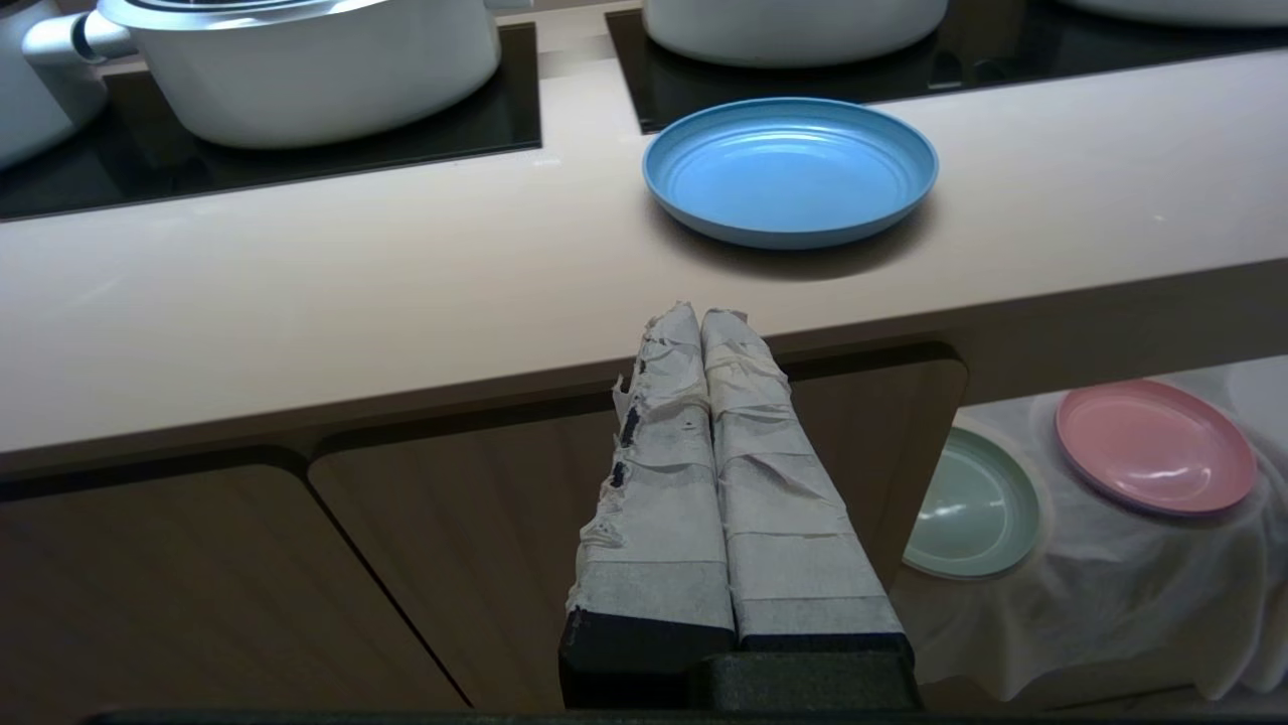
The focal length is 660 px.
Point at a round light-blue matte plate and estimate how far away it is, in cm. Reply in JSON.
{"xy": [776, 172], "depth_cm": 47.2}
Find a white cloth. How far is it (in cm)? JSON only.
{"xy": [1133, 585], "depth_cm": 70.2}
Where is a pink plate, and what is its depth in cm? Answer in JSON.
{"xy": [1160, 451], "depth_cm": 76.5}
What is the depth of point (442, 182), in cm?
52.0
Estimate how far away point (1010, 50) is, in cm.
62.7
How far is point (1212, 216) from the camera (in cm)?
40.8
